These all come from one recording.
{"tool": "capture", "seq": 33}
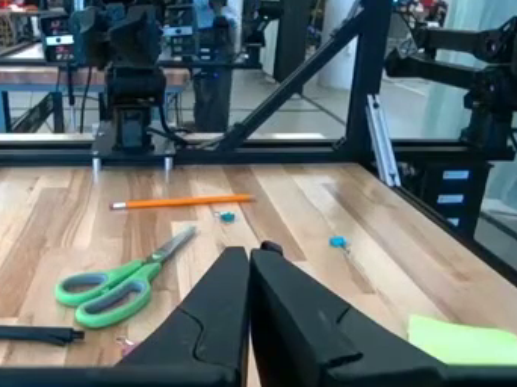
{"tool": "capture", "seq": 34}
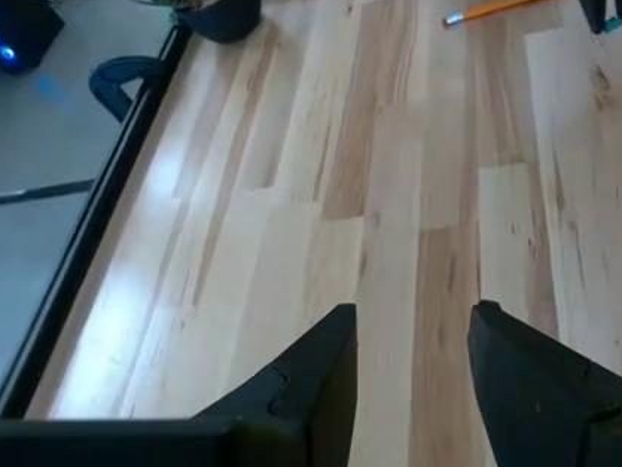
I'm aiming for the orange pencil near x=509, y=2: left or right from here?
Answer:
right
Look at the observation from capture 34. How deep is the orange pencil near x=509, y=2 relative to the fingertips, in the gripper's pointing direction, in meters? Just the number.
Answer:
0.405
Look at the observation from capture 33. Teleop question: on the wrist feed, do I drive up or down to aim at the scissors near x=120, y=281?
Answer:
down
